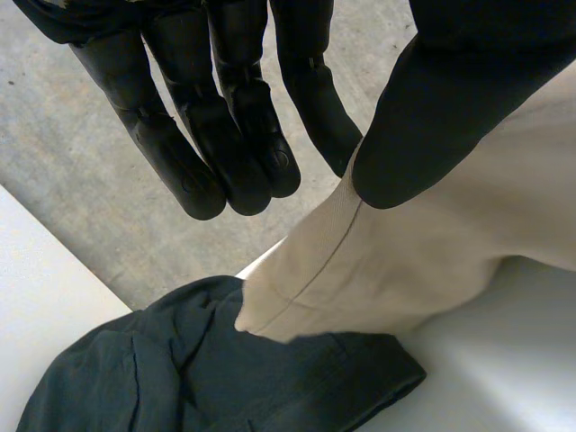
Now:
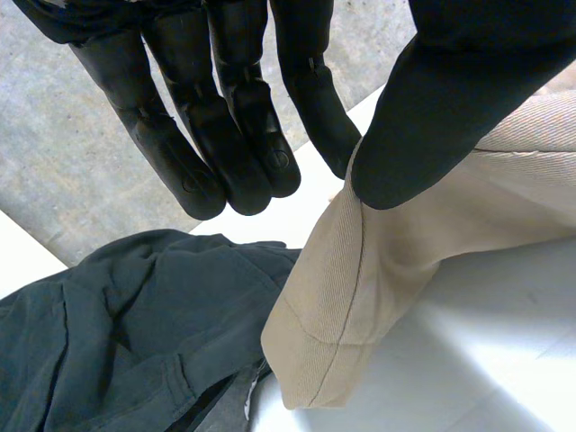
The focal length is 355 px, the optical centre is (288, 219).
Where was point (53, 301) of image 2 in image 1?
[124, 354]
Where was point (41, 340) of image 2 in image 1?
[115, 393]
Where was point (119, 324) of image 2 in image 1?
[184, 378]
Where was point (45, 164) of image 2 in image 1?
[110, 209]
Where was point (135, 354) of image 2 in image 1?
[202, 413]
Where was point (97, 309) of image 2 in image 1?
[165, 363]
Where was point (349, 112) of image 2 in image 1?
hidden
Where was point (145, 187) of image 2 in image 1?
[198, 229]
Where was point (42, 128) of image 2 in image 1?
[109, 177]
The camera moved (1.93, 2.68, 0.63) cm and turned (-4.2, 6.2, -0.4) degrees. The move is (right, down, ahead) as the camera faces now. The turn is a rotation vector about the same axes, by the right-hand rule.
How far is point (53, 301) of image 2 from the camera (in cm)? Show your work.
Same point in image 1: (124, 354)
Lens distortion: small
With the camera's turn undone = (124, 354) rotated by (4.2, -6.2, 0.4) degrees = (79, 330)
Disparity in y = 330 - 301 = 29 px
Pixels from centre = 330 - 219 = 111 px
Depth = (focal length × move down - pixels from centre × move ahead) / disparity = (355 × 2.68 - 111 × 0.63) / 29 = (951.4 - 69.93) / 29 = 881.47 / 29 = 30.4 cm
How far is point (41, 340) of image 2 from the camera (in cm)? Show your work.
Same point in image 1: (115, 393)
Lens distortion: small
With the camera's turn undone = (115, 393) rotated by (4.2, -6.2, 0.4) degrees = (70, 370)
Disparity in y = 370 - 340 = 30 px
Pixels from centre = 370 - 219 = 151 px
Depth = (focal length × move down - pixels from centre × move ahead) / disparity = (355 × 2.68 - 151 × 0.63) / 30 = (951.4 - 95.13) / 30 = 856.27 / 30 = 28.5 cm
